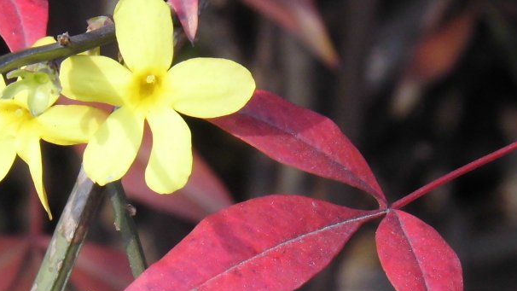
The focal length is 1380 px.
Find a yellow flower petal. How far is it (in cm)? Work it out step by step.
Pixel: (169, 152)
Edge pixels: (168, 108), (169, 193)
Apparent size = sqrt((169 - 168)^2 + (193 - 108)^2) = 85 px
True size ≈ 1.1 cm
Depth = focal length * true size / apparent size = 1380 * 1.1 / 85 = 17.9 cm
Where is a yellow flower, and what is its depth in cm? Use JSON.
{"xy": [152, 94], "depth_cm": 18.2}
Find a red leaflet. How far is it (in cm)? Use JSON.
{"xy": [227, 270], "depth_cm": 18.0}
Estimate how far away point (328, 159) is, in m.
0.199
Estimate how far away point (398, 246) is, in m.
0.192
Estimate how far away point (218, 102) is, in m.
0.179
